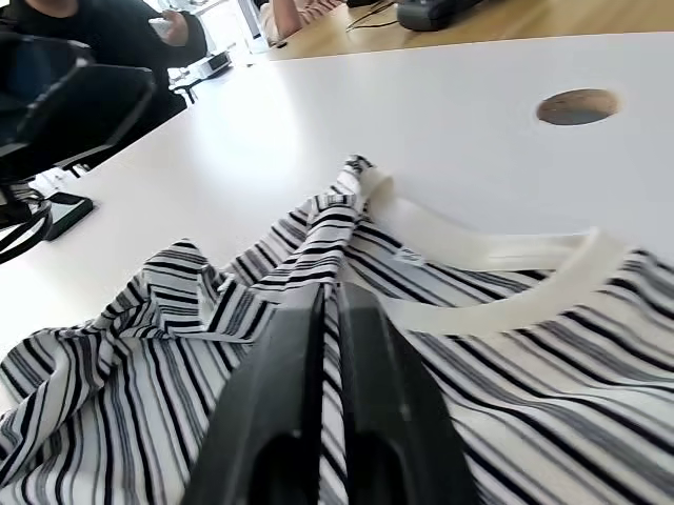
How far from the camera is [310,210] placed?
0.23 m

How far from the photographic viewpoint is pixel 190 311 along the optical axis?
0.20 metres

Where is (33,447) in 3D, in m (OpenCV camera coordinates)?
(-0.167, 0.097, 0.172)

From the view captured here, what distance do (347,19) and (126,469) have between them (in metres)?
0.83

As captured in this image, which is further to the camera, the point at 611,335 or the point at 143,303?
the point at 143,303

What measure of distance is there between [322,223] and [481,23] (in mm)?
414

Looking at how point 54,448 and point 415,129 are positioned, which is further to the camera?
point 415,129

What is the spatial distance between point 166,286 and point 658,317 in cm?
24.5

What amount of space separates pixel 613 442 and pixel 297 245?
0.579ft

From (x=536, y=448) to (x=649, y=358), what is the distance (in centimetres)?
5.4

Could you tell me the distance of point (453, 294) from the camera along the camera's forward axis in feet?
0.52

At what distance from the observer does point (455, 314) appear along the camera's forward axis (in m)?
0.15

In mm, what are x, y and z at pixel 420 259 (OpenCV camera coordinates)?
(48, -7, 178)

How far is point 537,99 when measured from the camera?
0.25m

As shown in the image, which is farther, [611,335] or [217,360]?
[217,360]

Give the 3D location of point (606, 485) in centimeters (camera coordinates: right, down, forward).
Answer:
(8.1, 6.4, 9.4)

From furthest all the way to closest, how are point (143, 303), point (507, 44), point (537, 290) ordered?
point (507, 44) > point (143, 303) > point (537, 290)

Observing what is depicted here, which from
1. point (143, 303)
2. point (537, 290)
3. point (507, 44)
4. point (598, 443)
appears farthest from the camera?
point (507, 44)

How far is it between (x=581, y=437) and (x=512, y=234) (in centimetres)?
10.4

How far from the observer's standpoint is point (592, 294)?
0.426ft

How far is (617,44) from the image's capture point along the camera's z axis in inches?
10.36

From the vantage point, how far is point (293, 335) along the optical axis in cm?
7.0

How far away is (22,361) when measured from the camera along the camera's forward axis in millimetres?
202
